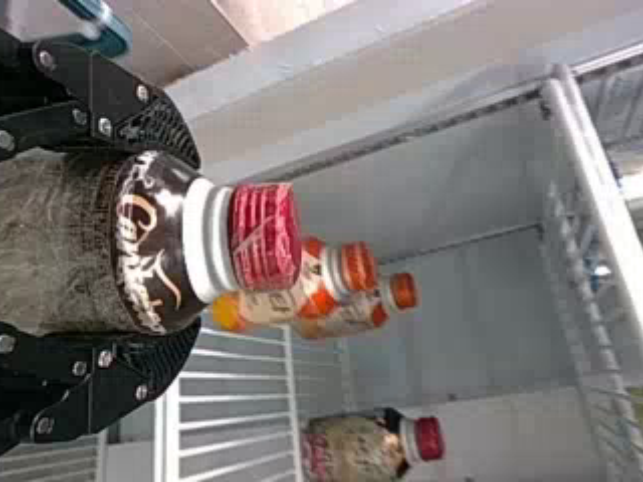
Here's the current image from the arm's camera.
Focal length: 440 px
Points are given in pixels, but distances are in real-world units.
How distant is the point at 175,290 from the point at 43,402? Just about 0.042 m.
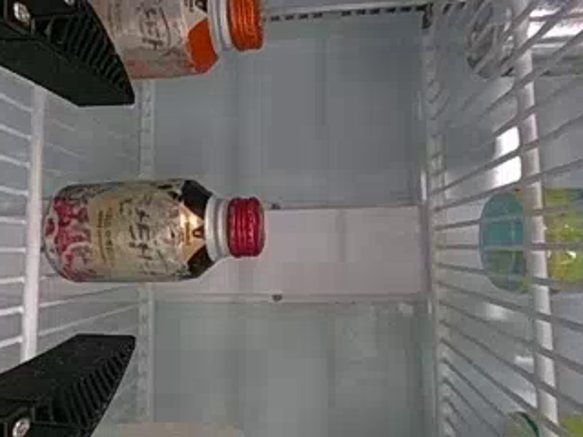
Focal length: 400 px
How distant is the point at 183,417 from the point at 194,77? Just about 0.352 m.
